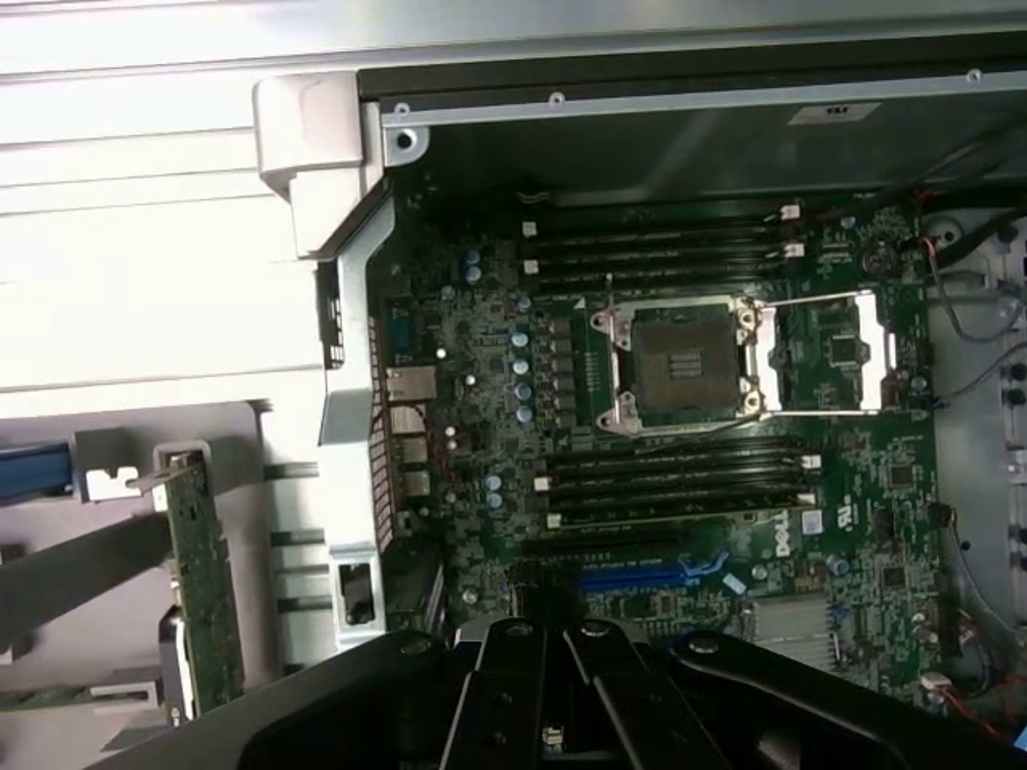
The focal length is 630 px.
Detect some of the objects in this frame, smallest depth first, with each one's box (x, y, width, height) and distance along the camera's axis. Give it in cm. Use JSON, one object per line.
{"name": "blue plastic part", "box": [388, 316, 26, 39], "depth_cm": 34.3}
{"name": "blue plastic part", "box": [579, 552, 150, 40], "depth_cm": 35.0}
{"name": "green computer motherboard", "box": [371, 199, 579, 502], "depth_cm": 35.4}

